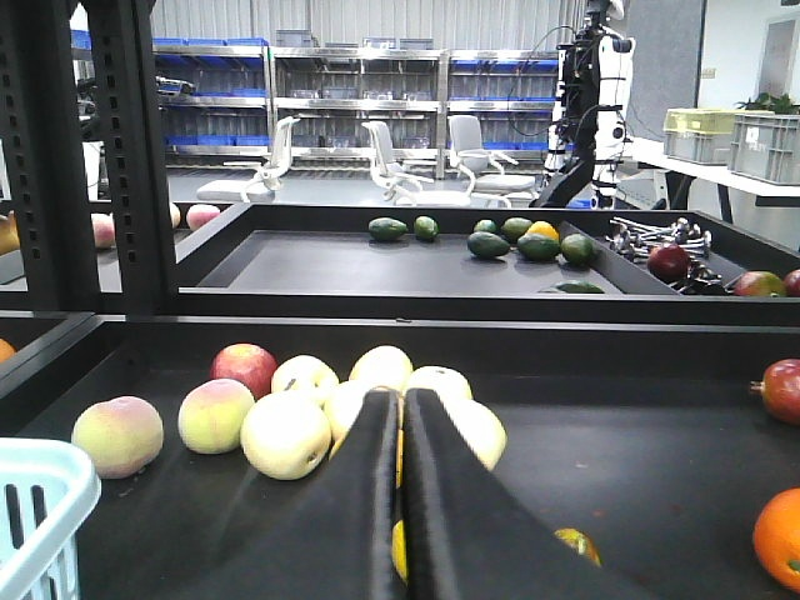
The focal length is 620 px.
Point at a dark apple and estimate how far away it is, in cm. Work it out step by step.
Location: (668, 261)
Edge pixels: (654, 248), (683, 277)
Span in the image = √((683 - 654)² + (277 - 248)²) = 41 px
Real span ≈ 7.7 cm
Depth = focal length · real span / span in the image = 620 · 7.7 / 41 = 116.4 cm
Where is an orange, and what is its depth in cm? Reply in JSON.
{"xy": [776, 534], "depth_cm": 46.1}
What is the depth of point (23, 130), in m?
0.775
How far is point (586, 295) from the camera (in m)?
0.909
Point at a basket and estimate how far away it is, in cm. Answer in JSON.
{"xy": [48, 478], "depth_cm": 36.9}
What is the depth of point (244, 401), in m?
0.643
